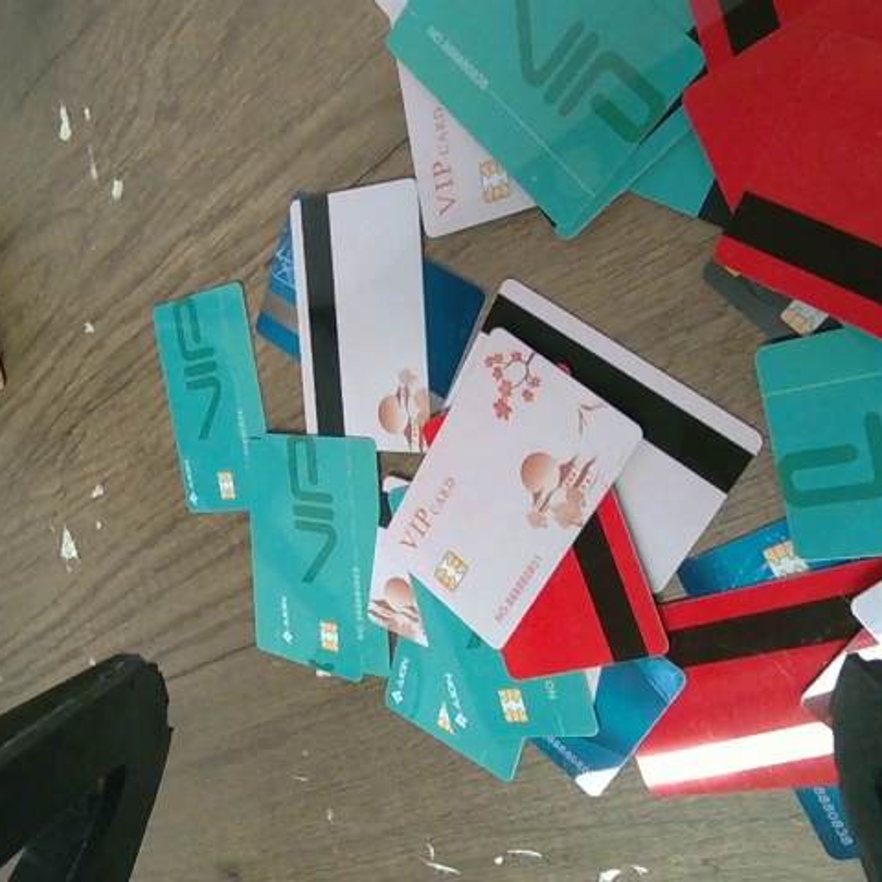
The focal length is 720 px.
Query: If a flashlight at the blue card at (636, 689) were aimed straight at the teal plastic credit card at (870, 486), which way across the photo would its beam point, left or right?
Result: right
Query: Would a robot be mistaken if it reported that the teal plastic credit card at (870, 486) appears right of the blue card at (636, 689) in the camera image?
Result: no
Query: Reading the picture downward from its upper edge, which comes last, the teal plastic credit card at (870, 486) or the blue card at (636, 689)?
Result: the blue card
